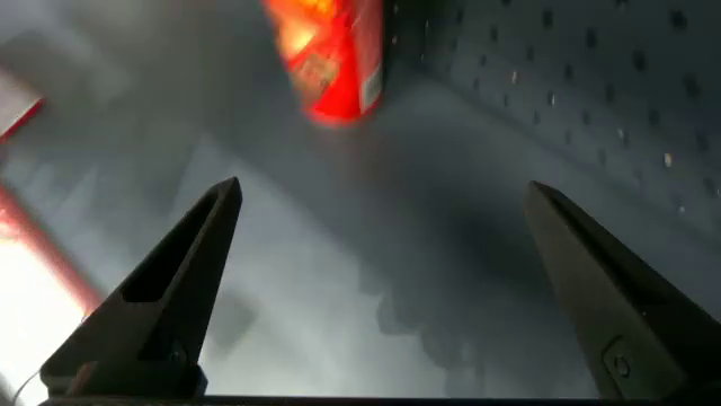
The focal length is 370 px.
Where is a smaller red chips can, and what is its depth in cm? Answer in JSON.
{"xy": [332, 56], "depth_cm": 22.8}
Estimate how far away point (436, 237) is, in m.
0.275
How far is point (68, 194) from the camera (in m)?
0.301
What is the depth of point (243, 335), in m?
0.260
